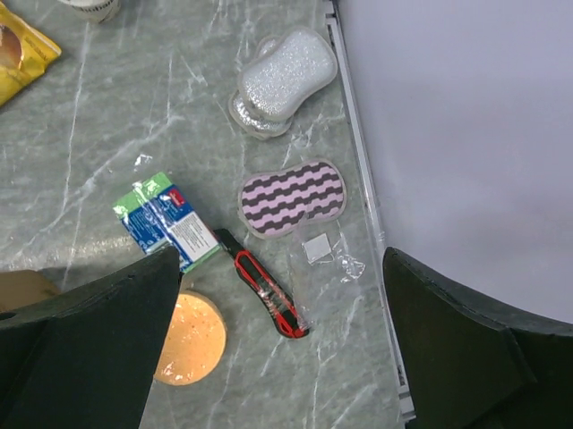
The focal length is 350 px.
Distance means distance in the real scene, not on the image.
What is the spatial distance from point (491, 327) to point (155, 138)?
0.485 metres

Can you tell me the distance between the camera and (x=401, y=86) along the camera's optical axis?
1.526 feet

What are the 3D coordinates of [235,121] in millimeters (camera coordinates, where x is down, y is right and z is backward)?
(-131, -83, -503)

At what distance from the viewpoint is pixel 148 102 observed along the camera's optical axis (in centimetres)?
48.1

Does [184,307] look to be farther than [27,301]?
Yes

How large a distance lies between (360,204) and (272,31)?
0.292m

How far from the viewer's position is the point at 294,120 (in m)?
0.521

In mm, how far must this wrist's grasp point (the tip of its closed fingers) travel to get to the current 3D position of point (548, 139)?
261

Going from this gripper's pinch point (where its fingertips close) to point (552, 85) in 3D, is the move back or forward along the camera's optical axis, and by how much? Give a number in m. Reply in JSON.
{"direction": "forward", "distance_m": 0.121}

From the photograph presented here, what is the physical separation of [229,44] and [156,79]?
0.386 feet

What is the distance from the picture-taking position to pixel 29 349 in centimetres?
6.6

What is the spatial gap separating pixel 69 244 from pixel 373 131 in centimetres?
45.8

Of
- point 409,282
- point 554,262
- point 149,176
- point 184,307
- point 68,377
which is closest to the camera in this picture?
point 68,377

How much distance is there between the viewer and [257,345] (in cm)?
48.0

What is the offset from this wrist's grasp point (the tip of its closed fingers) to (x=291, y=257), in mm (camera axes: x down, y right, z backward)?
(46, 3, -351)

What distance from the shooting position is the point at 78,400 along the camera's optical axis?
3.18 inches

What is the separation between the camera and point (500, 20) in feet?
0.993

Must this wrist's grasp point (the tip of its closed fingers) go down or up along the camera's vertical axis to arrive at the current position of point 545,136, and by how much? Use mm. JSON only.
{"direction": "up", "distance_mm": 81}

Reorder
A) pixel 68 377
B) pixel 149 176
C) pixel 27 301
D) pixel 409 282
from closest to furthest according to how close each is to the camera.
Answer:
pixel 68 377, pixel 409 282, pixel 27 301, pixel 149 176

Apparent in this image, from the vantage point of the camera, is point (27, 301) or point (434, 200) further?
point (434, 200)

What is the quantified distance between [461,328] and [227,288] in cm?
42.5

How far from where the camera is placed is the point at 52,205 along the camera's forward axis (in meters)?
0.447

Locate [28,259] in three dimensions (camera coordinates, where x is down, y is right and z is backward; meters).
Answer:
(0.059, -0.332, -0.436)

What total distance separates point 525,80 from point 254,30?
37.7 centimetres

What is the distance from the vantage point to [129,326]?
4.12 inches

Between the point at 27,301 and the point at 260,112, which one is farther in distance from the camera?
the point at 260,112

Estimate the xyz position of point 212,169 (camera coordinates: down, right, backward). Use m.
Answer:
(-0.060, -0.112, -0.490)
